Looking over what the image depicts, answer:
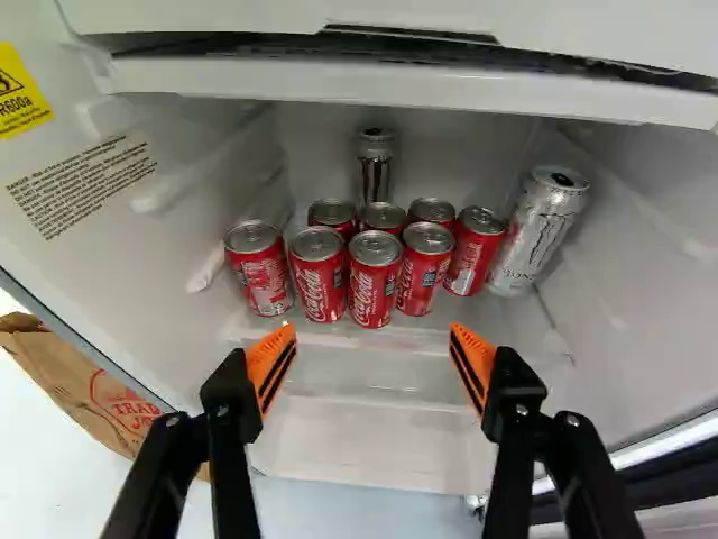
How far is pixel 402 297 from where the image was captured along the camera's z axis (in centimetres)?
31.6

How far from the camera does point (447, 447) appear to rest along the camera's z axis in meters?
0.562

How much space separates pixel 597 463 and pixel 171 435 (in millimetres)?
160

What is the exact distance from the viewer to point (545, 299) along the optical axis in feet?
1.143

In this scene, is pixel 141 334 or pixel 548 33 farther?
pixel 141 334

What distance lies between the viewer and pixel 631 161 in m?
0.235

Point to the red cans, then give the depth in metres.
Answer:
[375, 282], 0.261 metres

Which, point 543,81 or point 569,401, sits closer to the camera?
point 543,81

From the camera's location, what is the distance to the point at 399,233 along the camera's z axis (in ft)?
0.988

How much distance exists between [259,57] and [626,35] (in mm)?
175

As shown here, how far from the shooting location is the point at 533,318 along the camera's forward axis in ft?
1.131

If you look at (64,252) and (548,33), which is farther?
(64,252)

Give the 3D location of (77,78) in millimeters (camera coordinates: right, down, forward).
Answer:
(-157, -108, 135)

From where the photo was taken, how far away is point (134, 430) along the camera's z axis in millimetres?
494

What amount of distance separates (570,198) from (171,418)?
0.342m

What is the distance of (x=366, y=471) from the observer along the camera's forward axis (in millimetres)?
530

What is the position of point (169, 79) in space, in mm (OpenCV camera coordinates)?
(-110, -111, 144)

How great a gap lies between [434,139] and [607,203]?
236 mm
